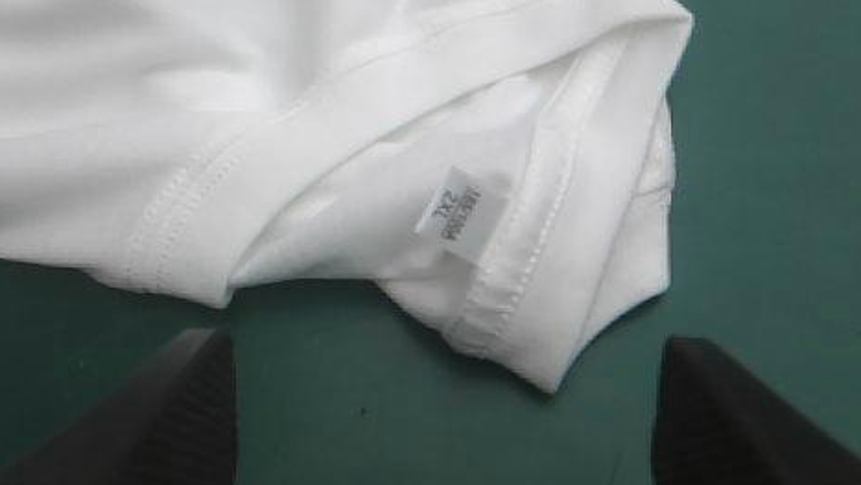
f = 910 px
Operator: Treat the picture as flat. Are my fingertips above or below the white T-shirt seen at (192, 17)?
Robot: below
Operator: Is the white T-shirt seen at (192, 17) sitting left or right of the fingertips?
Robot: left
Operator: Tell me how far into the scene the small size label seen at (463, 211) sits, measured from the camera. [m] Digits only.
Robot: 0.184
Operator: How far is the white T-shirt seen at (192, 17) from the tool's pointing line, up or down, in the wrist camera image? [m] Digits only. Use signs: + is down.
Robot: -0.024
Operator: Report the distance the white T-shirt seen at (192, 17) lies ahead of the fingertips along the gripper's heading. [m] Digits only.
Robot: 0.131
